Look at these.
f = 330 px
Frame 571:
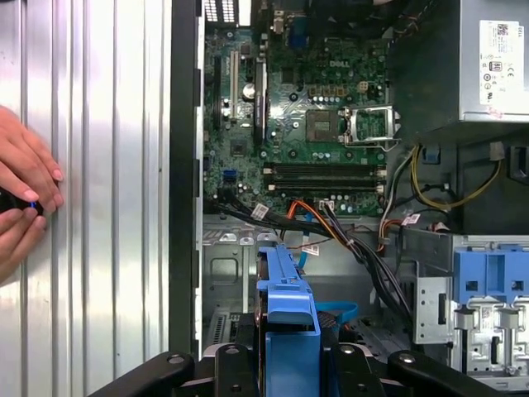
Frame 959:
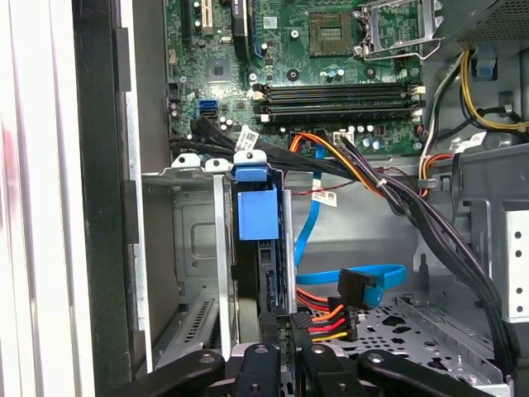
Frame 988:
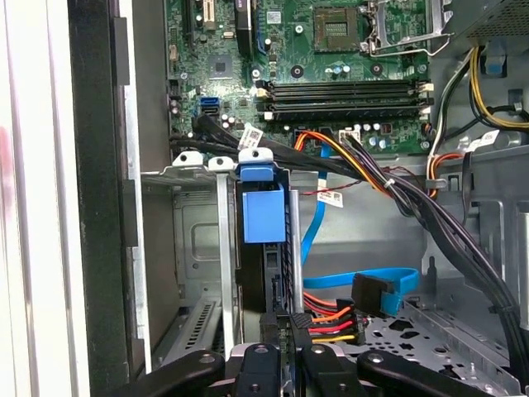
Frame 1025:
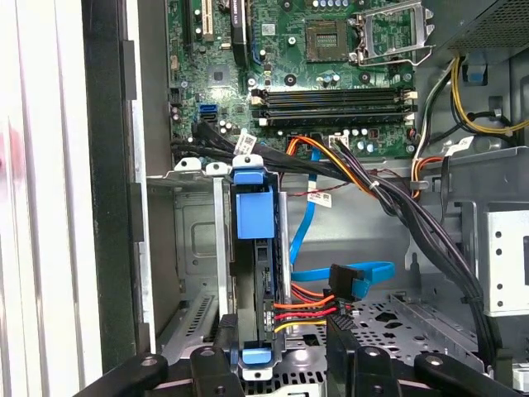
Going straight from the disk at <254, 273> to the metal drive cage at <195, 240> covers 0.16 meters.
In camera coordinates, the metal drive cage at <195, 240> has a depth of 0.34 meters.
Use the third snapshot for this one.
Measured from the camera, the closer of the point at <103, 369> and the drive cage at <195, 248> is the point at <103, 369>.
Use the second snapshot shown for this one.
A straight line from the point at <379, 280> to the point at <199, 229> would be 0.20 meters long.
